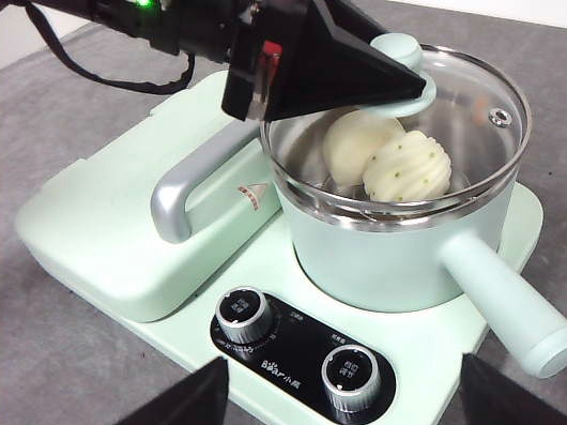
horizontal and vertical fingertip correction for the lid at pixel (478, 106): right: 4 inches; up: 2 inches
the lid at pixel (478, 106) camera range: 13 inches
